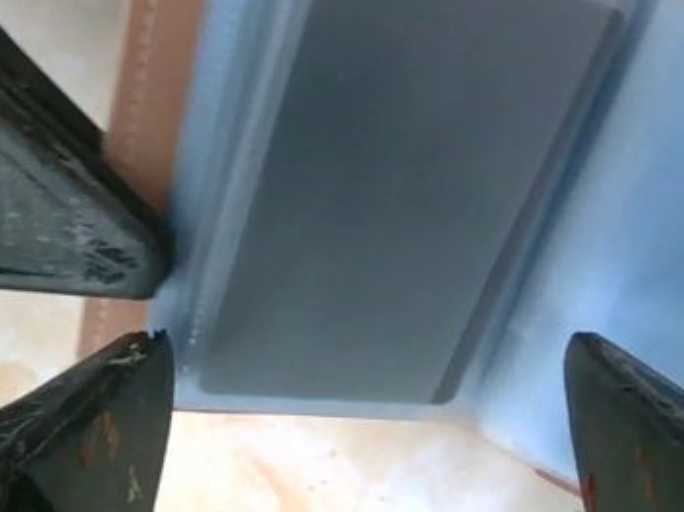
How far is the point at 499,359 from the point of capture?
0.176 metres

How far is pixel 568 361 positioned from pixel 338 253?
1.74 inches

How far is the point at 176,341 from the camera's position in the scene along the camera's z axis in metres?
0.149

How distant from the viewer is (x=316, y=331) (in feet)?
0.502

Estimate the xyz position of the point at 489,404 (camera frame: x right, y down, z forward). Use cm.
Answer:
(3.2, 3.2, 18.3)

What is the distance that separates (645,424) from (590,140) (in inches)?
2.61

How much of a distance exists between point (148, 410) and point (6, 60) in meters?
0.059

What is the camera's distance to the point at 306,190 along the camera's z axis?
0.138 meters

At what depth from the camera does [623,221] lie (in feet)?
0.509

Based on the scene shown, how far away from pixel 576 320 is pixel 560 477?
38 millimetres

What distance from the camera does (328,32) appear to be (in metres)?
0.124

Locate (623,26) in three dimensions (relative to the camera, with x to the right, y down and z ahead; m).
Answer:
(0.049, -0.040, 0.145)

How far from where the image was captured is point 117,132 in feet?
0.447

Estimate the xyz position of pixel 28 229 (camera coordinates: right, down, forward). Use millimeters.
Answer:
(-48, -4, 134)

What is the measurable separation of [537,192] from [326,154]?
0.137ft

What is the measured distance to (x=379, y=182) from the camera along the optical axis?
0.461 feet

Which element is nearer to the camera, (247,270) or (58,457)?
(58,457)

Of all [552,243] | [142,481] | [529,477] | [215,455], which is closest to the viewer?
[142,481]

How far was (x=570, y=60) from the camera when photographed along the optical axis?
141 mm

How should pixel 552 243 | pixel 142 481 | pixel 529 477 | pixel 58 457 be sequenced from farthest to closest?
1. pixel 529 477
2. pixel 552 243
3. pixel 142 481
4. pixel 58 457

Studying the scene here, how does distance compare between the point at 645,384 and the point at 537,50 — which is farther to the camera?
the point at 537,50

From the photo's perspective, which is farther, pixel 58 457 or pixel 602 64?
pixel 602 64
